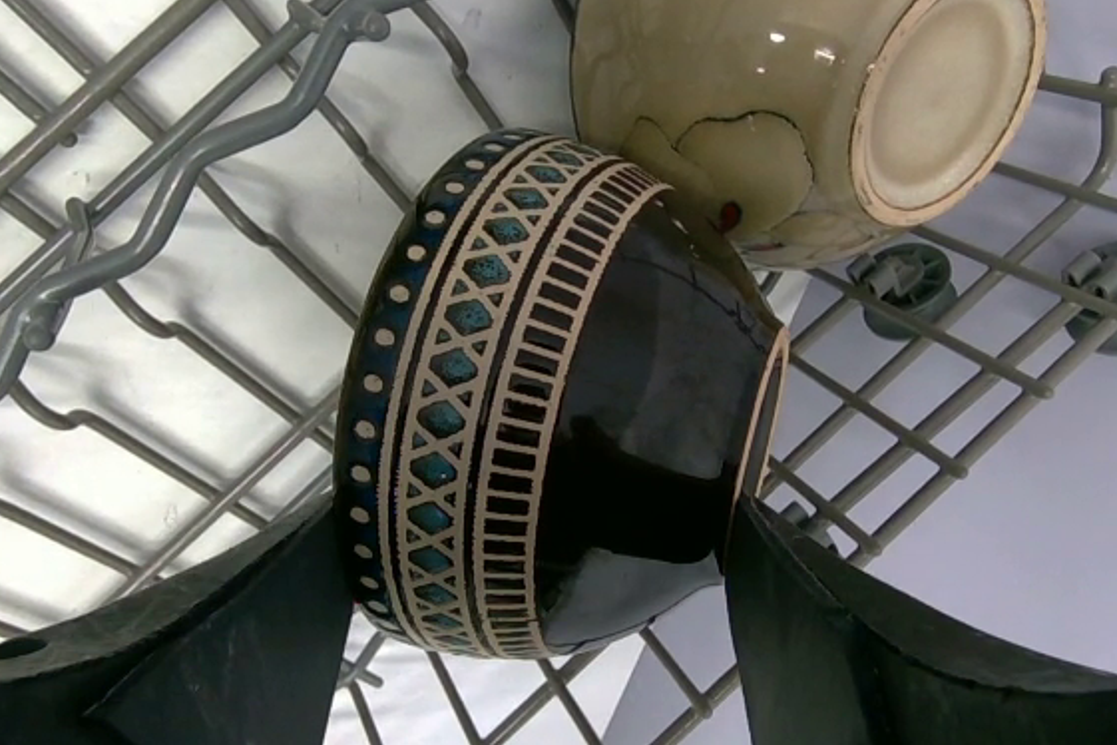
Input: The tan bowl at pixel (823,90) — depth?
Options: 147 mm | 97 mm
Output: 147 mm
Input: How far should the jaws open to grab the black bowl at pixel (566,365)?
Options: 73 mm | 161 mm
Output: 73 mm
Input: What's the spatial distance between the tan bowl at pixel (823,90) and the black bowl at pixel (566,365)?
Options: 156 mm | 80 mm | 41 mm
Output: 80 mm
